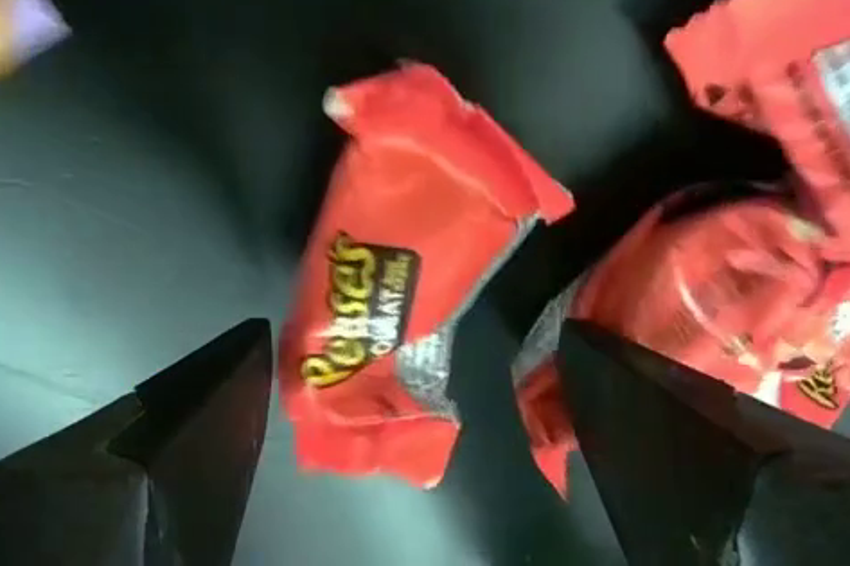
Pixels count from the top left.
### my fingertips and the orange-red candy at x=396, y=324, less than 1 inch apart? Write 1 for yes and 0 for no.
1

